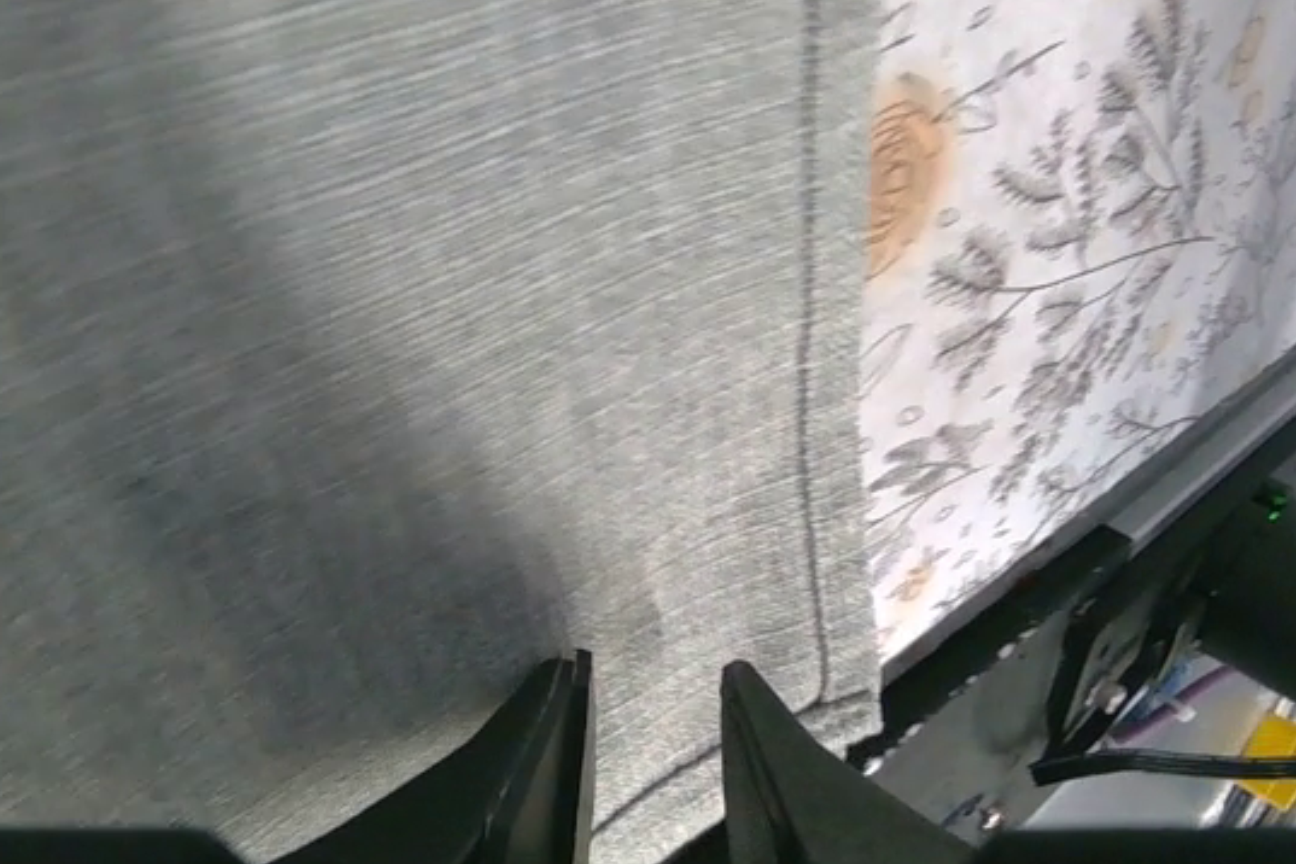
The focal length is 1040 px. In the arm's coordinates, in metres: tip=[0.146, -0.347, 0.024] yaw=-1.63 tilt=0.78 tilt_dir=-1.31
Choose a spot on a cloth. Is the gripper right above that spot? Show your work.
Cloth: pixel (249, 293)
Where the gripper would land: (611, 642)
Gap right in the image ~ -0.038 m
Gap up in the image ~ 0.065 m
Image right, in the arm's axes = (cos(yaw), sin(yaw)) = (cos(-1.63), sin(-1.63)) = (-0.059, -0.998)
Image up, in the arm's axes = (-sin(yaw), cos(yaw)) = (0.998, -0.059)
Move = gap right * image right + gap up * image up = -0.038 * (-0.059, -0.998) + 0.065 * (0.998, -0.059) = (0.067, 0.034) m
New position = tip + move = (0.146, -0.347) + (0.067, 0.034) = (0.213, -0.313) m
Length of the move = sqrt(0.067**2 + 0.034**2) = 0.075 m
Lined up (within 0.02 m)? 0.075 >= 0.02, so no
